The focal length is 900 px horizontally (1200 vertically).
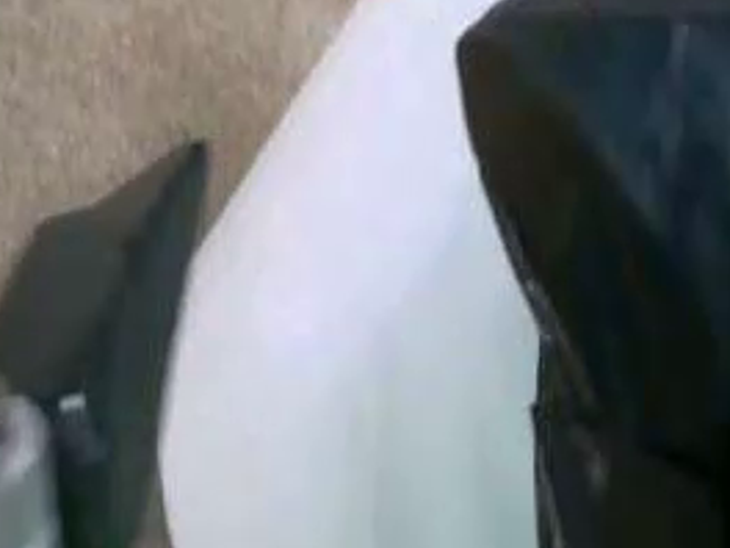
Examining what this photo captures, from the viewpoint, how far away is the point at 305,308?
279mm

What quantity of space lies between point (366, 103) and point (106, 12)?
0.668 ft

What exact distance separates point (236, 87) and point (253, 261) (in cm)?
17.6

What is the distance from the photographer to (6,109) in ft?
1.185

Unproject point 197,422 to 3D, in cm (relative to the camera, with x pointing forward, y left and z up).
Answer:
(31.3, 5.8, -3.8)

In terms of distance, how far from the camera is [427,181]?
0.251 metres

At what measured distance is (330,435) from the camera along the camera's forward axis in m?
0.276

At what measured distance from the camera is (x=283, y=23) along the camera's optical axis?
0.507m

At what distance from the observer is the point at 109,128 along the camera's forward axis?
1.290 ft

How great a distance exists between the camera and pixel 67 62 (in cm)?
39.2

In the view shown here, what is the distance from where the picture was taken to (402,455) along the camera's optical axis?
0.859 ft

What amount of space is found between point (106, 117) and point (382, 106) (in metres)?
0.180

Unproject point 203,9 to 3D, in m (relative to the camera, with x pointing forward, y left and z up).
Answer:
(0.466, 0.085, 0.104)
